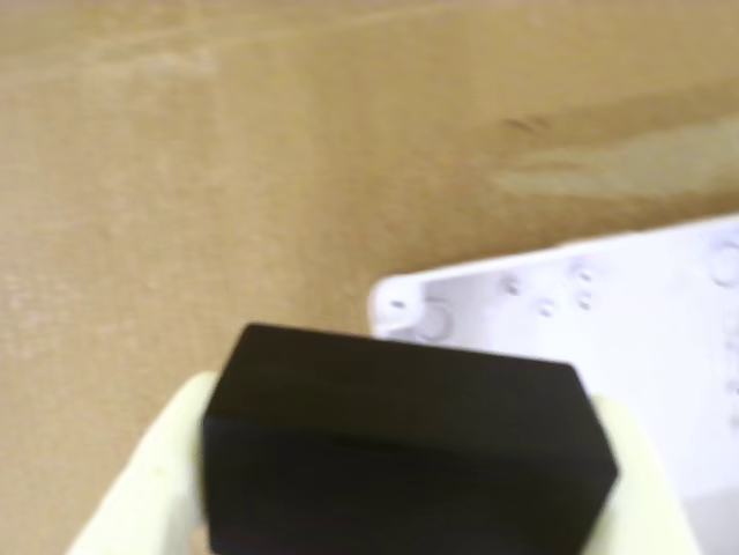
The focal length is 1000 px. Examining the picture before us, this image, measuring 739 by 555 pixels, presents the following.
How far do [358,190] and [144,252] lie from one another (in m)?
0.06

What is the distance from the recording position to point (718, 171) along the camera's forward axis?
267 mm

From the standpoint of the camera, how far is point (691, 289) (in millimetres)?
266

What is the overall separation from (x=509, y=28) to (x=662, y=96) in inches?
1.77

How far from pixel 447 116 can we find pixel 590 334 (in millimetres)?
71

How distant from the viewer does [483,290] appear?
26.4 cm

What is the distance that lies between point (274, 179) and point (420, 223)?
41 mm

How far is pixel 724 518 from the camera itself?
270 mm

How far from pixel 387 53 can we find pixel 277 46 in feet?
0.10

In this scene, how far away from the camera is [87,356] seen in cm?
27.4

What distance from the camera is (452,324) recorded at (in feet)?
0.87

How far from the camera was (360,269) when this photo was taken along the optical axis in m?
0.27

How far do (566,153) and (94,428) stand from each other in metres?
0.15

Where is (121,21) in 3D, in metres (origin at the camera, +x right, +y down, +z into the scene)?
(-0.064, -0.065, 0.260)

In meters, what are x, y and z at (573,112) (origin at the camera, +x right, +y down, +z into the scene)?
(0.056, -0.041, 0.265)

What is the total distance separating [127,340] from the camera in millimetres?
272

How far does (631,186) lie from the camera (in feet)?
0.88

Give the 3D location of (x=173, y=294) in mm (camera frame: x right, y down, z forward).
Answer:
(-52, 8, 268)
